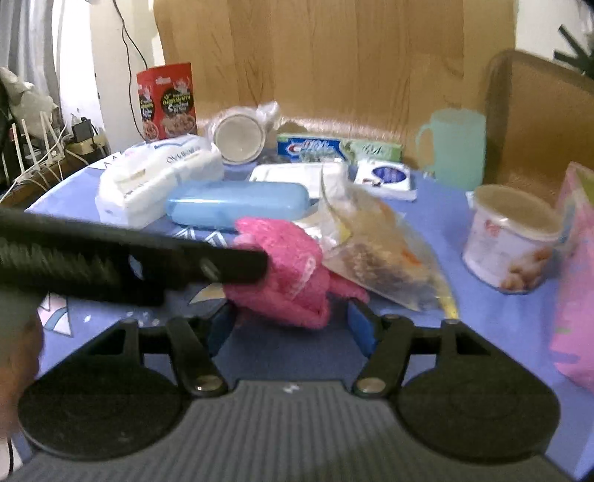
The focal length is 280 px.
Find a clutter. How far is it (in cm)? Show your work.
Pixel: (291, 295)
Edges: (278, 321), (311, 238)
Size in the image = sqrt((311 - 278)^2 + (321 - 238)^2) = 89 px
Real size: about 4.5 cm
Distance = focal length * real size / size in the image = 280 * 4.5 / 89 = 14.2 cm
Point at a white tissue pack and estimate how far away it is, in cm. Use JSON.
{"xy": [134, 186], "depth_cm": 24.1}
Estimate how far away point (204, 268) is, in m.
0.10
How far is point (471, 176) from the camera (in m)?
0.26
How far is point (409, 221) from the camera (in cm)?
24.8
